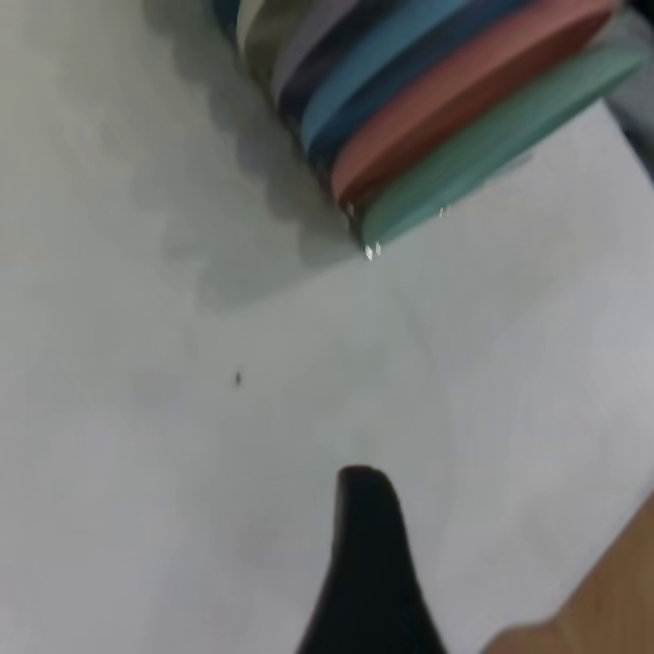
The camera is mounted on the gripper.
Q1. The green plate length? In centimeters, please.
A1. 19.0cm

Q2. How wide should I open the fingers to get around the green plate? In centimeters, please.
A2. 3.2cm

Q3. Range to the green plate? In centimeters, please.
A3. 45.6cm

